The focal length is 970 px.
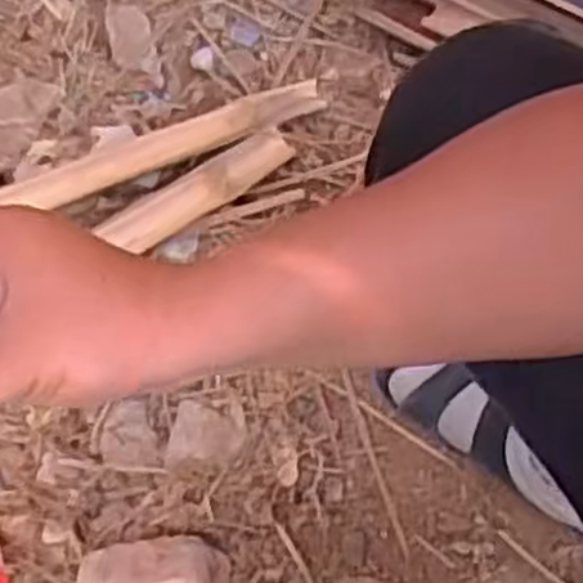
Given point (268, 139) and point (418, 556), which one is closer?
point (418, 556)

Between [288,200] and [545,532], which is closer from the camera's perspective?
[545,532]

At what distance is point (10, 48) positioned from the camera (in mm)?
1059

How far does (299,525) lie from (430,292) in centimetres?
48.0

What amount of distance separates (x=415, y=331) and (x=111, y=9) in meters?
0.773

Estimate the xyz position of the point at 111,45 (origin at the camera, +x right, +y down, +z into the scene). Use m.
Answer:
(-0.189, -0.262, 1.046)

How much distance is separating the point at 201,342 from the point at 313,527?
0.478 meters

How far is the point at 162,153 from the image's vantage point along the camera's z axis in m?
0.975

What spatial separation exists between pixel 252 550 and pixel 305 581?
0.165ft

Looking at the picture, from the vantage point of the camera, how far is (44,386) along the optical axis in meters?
0.397

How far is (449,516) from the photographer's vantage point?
2.795ft

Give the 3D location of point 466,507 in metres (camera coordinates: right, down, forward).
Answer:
(0.155, 0.189, 0.856)

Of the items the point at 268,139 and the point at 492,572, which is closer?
the point at 492,572

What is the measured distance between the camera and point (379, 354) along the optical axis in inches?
16.73

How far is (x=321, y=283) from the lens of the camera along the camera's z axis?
40.3cm

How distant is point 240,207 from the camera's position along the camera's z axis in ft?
3.148

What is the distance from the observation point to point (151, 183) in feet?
3.196

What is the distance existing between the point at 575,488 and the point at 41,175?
0.612 m

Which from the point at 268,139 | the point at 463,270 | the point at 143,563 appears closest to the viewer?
the point at 463,270

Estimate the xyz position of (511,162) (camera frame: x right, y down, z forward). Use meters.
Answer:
(0.093, -0.054, 0.399)

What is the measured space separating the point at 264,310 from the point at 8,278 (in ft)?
0.331

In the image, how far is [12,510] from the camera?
2.870 ft

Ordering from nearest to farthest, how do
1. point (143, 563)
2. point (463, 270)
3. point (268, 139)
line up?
point (463, 270), point (143, 563), point (268, 139)
